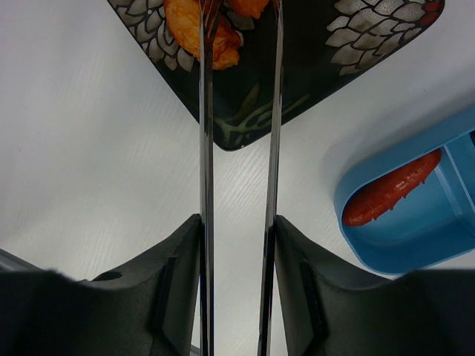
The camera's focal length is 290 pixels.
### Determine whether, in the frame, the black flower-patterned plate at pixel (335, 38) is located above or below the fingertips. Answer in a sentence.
In the frame, the black flower-patterned plate at pixel (335, 38) is above the fingertips.

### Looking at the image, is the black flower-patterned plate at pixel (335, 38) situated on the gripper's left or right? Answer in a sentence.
The answer is right.

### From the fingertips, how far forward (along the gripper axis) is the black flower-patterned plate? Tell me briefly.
Approximately 13.9 centimeters.

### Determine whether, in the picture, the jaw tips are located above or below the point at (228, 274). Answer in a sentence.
In the picture, the jaw tips are above the point at (228, 274).

